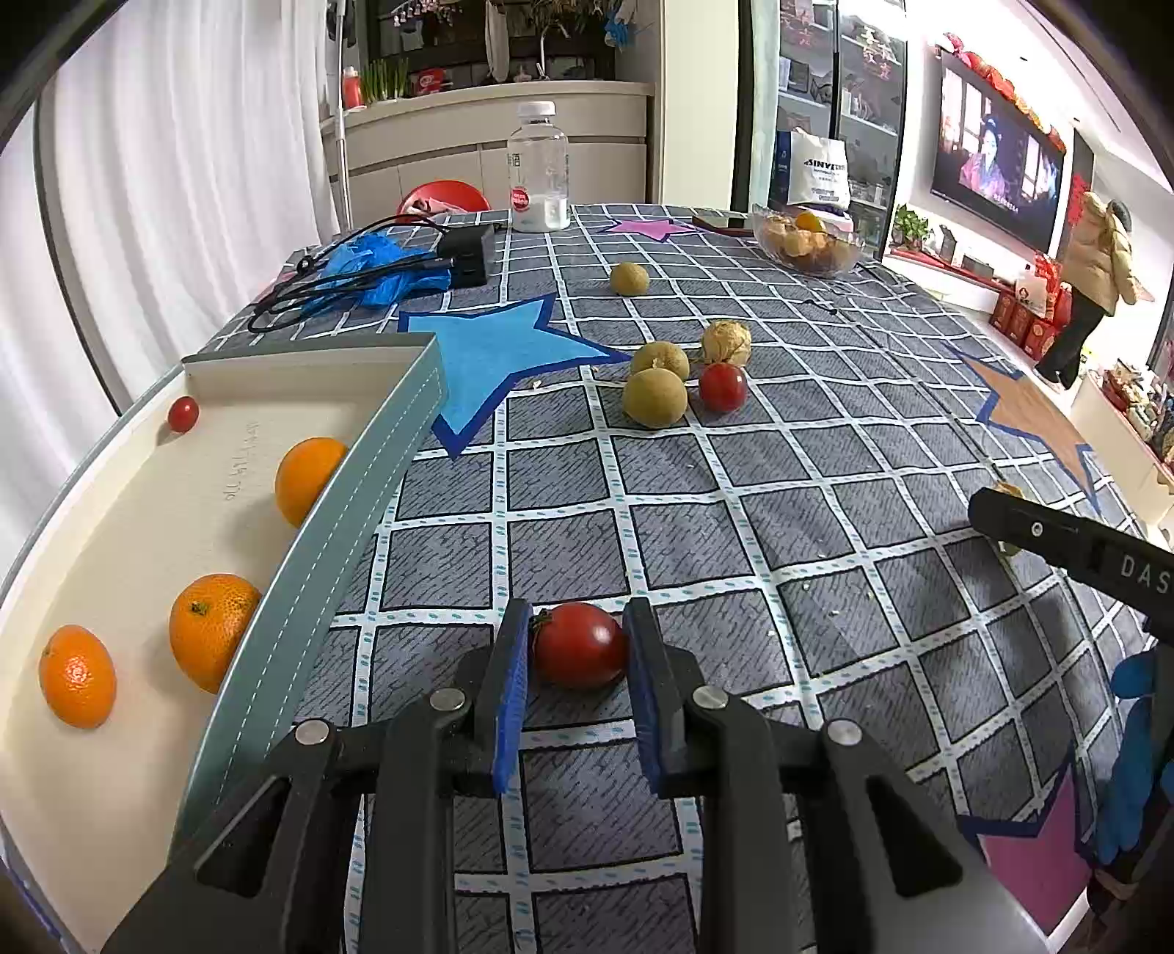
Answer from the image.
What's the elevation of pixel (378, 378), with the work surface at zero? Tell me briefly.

Its height is 15 millimetres.

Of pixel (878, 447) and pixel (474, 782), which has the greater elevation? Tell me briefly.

It's pixel (474, 782).

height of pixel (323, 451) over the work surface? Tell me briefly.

Its height is 32 millimetres.

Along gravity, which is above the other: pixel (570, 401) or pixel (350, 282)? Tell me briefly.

Pixel (350, 282) is higher.

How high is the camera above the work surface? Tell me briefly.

The camera is at 119 millimetres.

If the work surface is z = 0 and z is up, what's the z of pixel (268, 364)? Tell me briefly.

Its height is 25 millimetres.

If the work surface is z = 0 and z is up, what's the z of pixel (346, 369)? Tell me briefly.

It's 20 millimetres up.

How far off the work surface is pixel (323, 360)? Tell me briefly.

It's 25 millimetres up.

